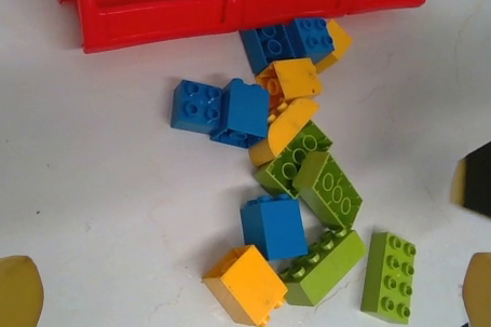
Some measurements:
Which arrow key, left or right, moves a cursor on this image from the blue brick at x=196, y=103 toward the blue lego at x=271, y=221?
a) left
b) right
=> b
If a person has spotted the blue lego at x=271, y=221, is looking rightward in the picture the right advice for finding the blue brick at x=196, y=103?
a) no
b) yes
=> a
